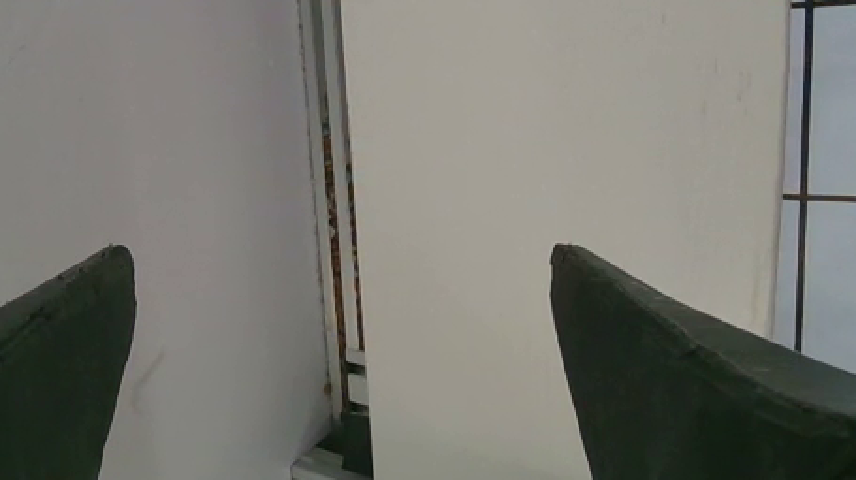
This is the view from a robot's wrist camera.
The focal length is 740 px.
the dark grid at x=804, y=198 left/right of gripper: right
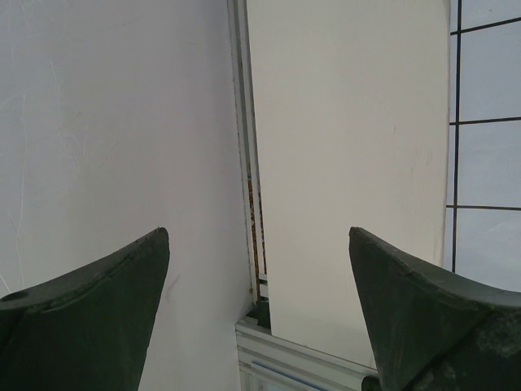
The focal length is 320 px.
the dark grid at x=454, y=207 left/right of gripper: right
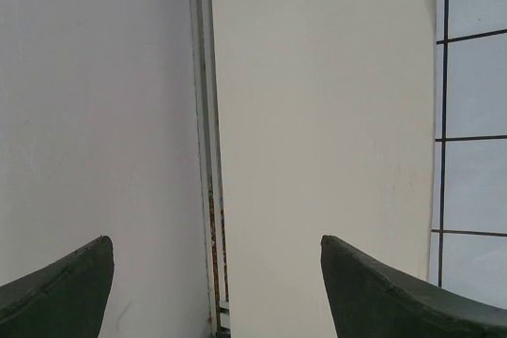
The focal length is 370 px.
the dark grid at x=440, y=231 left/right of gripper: right
